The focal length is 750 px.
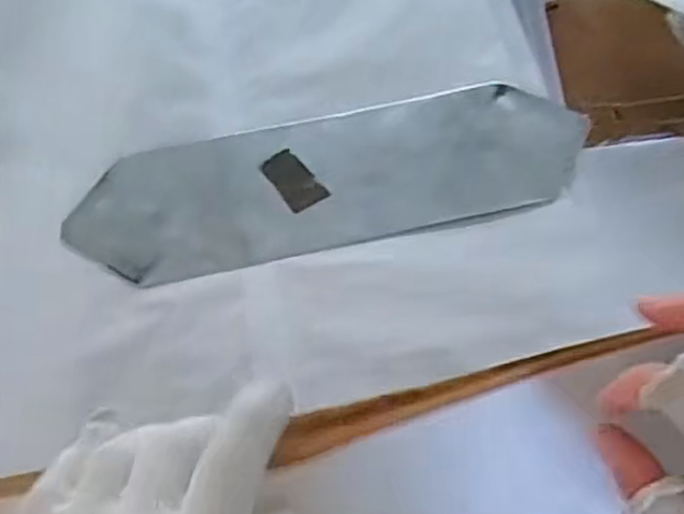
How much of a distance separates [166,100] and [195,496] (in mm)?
318

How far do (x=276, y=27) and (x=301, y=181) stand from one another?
0.13m

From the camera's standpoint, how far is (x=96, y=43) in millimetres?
512

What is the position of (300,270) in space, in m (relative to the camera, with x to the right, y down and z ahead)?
(-0.025, 0.008, 0.444)

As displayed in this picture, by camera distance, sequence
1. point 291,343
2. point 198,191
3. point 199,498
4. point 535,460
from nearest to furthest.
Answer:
1. point 199,498
2. point 535,460
3. point 291,343
4. point 198,191

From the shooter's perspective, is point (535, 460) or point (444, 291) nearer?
point (535, 460)

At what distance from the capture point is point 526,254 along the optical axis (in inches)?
17.25

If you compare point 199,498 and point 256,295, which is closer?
point 199,498

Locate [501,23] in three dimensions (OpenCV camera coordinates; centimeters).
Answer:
(11.2, -16.4, 53.2)

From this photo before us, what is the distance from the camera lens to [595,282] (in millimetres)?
420

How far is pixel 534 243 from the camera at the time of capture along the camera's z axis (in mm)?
443

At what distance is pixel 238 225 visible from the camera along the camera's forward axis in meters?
0.46

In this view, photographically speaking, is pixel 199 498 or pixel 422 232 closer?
pixel 199 498

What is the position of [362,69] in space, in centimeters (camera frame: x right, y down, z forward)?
(1.4, -13.0, 52.3)

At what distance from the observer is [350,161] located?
48.5 cm

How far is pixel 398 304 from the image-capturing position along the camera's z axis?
1.399ft

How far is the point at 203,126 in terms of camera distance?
498mm

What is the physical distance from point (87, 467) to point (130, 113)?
0.951ft

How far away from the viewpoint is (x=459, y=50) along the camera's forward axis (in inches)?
20.75

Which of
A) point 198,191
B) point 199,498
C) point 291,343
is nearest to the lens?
point 199,498

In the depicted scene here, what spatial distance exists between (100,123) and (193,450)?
0.970 ft

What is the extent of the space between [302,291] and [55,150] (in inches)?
7.55

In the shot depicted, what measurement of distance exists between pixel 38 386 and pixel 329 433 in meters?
0.19
